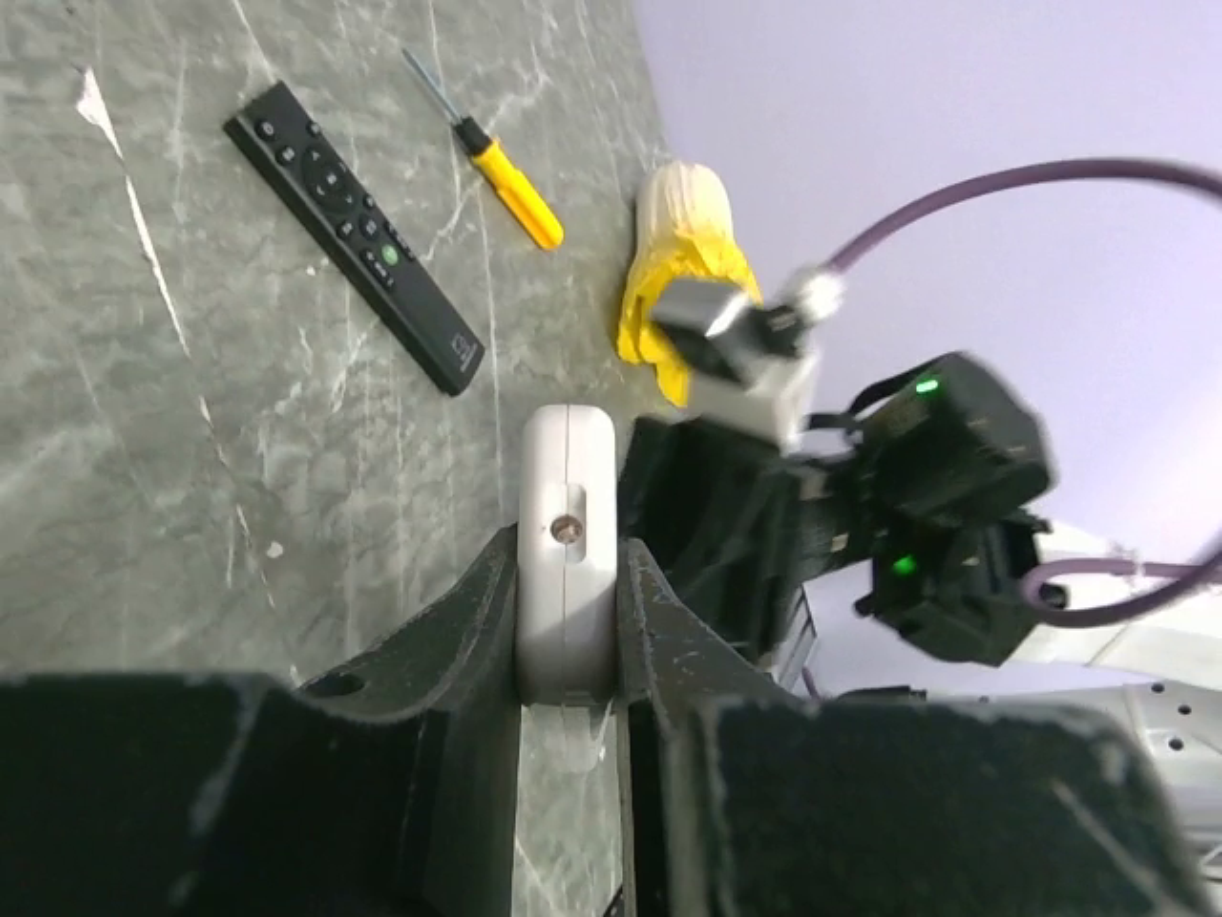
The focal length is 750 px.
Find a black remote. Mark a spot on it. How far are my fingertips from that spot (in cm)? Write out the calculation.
Where the fingertips would meet: pixel (578, 552), depth: about 14.9 cm
Black remote: pixel (273, 132), depth: about 29.6 cm
Ahead = object depth - fingertip depth = 29.6 - 14.9 = 14.7 cm
Right of the fingertips: about -12.8 cm
Down from the fingertips: about -15.0 cm
Straight-line distance = sqrt(ahead^2 + right^2 + down^2) = sqrt(14.7^2 + (-12.8)^2 + (-15.0)^2) = 24.6 cm
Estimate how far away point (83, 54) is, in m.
0.249
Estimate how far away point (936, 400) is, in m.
0.308
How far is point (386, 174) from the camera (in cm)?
37.3
